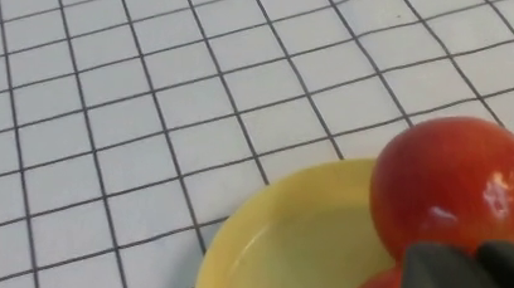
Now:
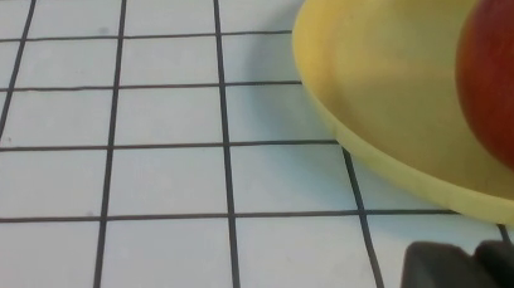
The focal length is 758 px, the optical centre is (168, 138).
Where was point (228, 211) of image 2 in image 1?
out of view
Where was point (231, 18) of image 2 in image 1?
[136, 279]
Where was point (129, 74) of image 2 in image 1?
out of view
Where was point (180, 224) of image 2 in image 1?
out of view
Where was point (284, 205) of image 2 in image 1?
out of view
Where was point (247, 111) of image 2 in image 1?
out of view
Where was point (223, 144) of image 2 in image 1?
out of view
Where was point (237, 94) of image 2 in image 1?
out of view
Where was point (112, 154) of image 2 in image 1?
out of view
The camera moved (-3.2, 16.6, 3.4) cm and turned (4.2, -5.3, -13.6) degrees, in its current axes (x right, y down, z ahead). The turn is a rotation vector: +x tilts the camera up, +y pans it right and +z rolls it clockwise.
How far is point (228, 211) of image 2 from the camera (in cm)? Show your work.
Same point in image 1: out of view, so can't triangulate
Depth ≈ 28.0 cm
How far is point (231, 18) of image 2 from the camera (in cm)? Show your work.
Same point in image 1: (136, 279)
Lens distortion: small
With the camera's turn undone = (136, 279) rotated by (-4.2, 5.3, 13.6) degrees = (166, 333)
Shift in y = 333 - 18 = 315 px
Pixels from centre = 333 - 138 = 195 px
Depth = (focal length × move down - pixels from centre × move ahead) / shift = (758 × 16.6 - 195 × 3.4) / 315 = (12582.8 - 663) / 315 = 11919.8 / 315 = 37.8 cm
